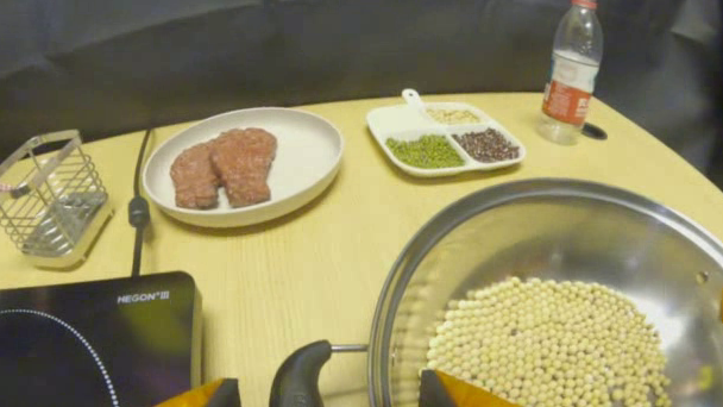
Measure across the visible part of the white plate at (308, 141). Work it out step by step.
Real size ≈ 20.9 cm
Opposite edges: (144, 189), (343, 145)
Size in the image = √((343 - 144)² + (189 - 145)²) = 204 px
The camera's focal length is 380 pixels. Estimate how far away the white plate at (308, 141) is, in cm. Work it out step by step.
Distance from the camera = focal length · real size / size in the image = 380 · 20.9 / 204 = 38.9 cm
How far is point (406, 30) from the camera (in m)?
0.461
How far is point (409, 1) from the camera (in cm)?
43.0
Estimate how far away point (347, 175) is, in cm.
37.5
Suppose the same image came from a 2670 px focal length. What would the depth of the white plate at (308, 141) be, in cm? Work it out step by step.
Distance from the camera = focal length · real size / size in the image = 2670 · 20.9 / 204 = 273.5 cm
